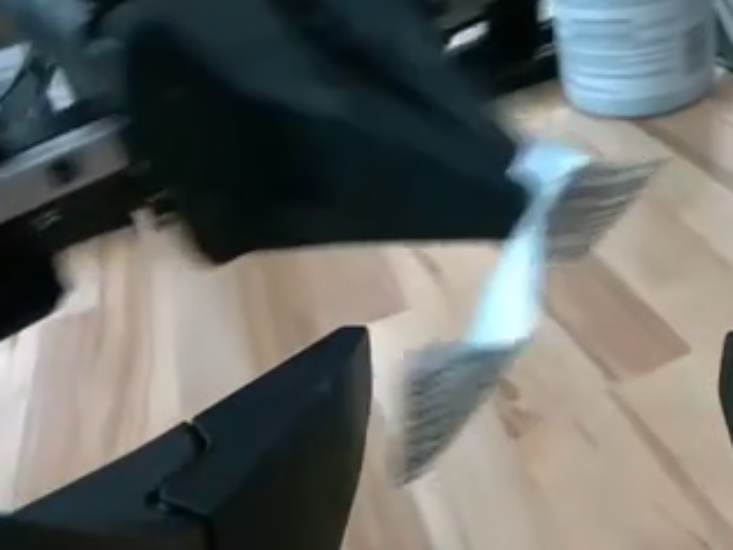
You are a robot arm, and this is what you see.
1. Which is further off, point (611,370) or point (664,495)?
point (611,370)
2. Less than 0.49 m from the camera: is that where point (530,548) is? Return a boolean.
true
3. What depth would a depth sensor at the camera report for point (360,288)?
0.417 m
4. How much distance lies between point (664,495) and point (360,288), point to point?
0.205 m
